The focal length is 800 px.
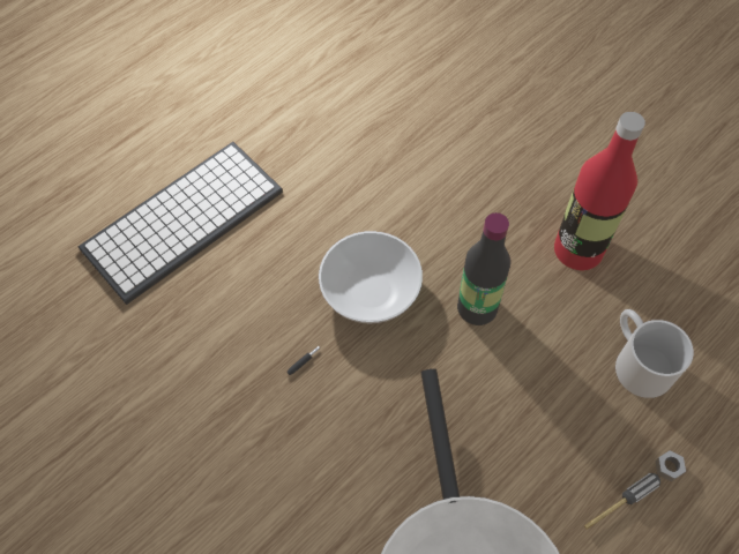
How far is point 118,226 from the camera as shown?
1246mm

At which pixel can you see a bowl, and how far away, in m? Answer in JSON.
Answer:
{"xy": [370, 277], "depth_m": 1.207}

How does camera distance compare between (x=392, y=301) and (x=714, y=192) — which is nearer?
(x=392, y=301)

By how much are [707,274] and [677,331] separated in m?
0.175

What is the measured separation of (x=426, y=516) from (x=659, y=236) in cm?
57.4

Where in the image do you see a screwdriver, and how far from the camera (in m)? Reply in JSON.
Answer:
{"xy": [632, 495], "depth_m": 1.031}

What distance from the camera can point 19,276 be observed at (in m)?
1.222

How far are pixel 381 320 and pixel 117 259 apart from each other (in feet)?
1.377

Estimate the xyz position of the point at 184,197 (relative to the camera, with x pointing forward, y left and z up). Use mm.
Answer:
(1267, 293, 125)

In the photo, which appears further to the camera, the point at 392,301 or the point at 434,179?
the point at 434,179

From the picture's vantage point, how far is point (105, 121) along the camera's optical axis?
1365 mm

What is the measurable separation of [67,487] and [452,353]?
1.816 feet

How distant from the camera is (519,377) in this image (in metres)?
1.131

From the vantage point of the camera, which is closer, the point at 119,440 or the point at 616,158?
the point at 616,158

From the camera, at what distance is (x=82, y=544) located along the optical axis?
40.56 inches

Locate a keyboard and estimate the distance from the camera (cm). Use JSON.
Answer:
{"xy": [179, 222], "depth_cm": 124.8}

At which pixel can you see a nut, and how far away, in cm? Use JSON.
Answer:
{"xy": [676, 461], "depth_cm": 106.0}

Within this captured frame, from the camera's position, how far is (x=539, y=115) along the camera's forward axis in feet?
4.452

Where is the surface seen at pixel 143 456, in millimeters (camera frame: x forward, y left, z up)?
(1084, 305, -243)

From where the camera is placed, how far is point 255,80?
140.5 cm

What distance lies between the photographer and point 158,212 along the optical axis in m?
1.254
